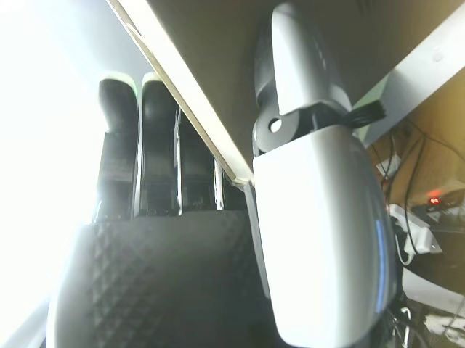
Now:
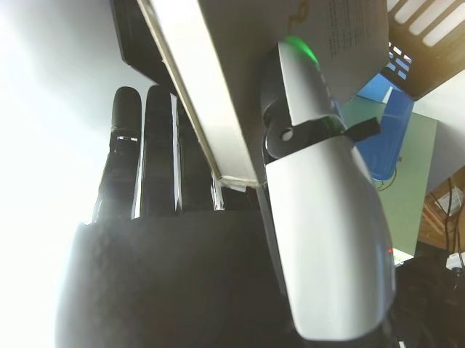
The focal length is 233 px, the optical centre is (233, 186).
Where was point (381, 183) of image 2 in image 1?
hidden
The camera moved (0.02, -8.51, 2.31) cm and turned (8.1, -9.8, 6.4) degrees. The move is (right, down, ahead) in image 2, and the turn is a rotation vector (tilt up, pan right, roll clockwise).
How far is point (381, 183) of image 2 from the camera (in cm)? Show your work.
In image 1: hidden, so can't triangulate
Estimated depth ≈ 28.6 cm
